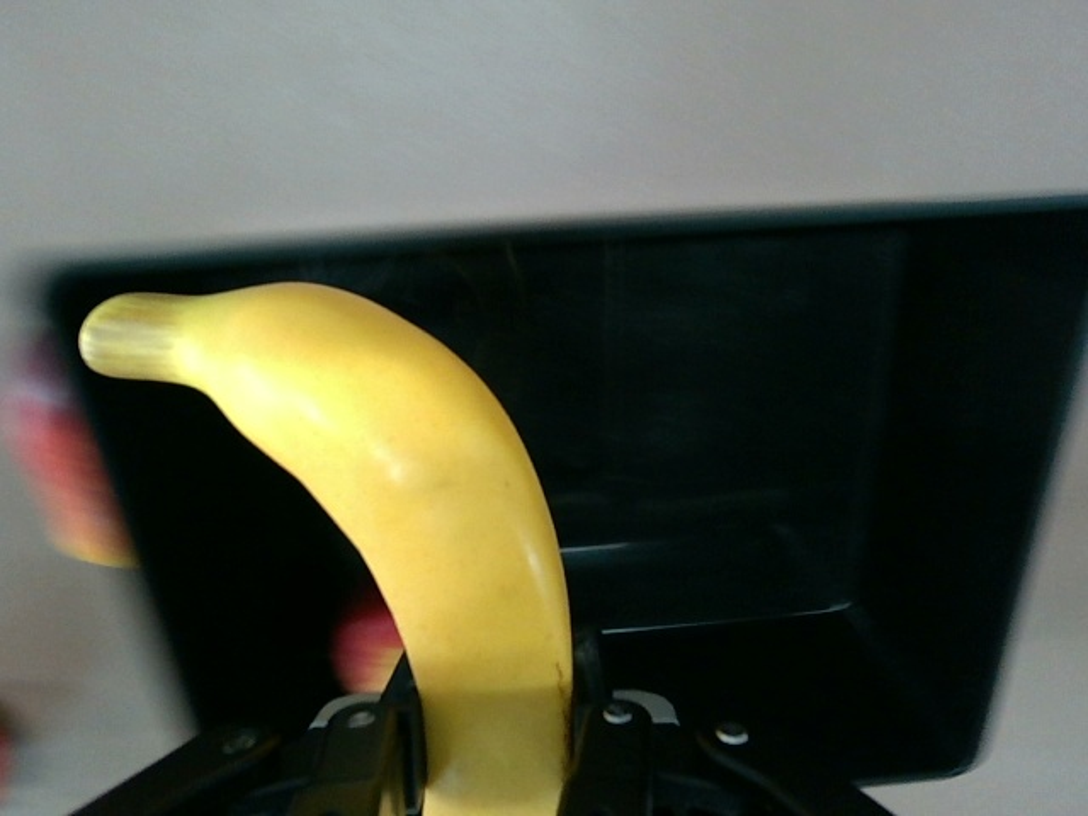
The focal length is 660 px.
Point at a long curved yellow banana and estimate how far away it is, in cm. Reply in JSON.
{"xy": [349, 395], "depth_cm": 11.1}
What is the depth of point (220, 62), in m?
0.249
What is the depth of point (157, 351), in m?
0.124
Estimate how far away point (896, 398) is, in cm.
31.4
